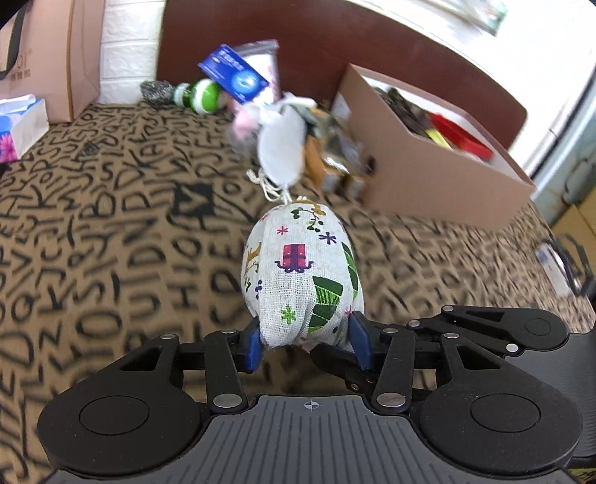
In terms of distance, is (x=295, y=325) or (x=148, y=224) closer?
(x=295, y=325)

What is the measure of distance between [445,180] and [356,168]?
0.376 feet

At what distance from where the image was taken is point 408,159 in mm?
279

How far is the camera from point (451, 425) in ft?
0.155

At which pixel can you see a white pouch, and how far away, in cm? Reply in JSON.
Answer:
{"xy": [279, 149], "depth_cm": 32.9}

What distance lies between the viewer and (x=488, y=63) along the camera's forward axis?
0.436 meters

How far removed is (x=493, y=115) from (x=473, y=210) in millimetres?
370

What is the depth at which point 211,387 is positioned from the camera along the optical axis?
65mm

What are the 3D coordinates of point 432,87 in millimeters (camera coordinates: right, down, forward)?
(255, -340, 458)

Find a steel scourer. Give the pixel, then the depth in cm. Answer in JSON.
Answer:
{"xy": [155, 89], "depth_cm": 36.1}

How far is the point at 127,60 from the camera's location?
32.7cm

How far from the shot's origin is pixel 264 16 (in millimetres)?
326

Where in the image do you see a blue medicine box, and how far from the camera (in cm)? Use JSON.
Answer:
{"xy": [235, 75], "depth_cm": 35.4}

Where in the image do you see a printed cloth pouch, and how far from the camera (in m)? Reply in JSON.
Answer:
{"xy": [302, 272], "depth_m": 0.111}

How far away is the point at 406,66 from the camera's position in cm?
42.2

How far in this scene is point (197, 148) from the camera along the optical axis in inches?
12.49

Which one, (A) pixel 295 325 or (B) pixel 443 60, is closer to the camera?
(A) pixel 295 325

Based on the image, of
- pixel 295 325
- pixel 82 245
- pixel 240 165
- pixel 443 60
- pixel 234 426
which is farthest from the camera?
pixel 443 60

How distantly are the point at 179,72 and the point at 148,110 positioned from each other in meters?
0.103

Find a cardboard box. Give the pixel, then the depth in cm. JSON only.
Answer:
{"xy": [428, 156], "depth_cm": 27.8}

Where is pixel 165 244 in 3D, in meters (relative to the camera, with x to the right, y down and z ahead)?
(-0.126, -0.007, 0.221)

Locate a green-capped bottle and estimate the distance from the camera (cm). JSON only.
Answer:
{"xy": [199, 95], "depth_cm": 35.6}

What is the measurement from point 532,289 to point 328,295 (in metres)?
0.453
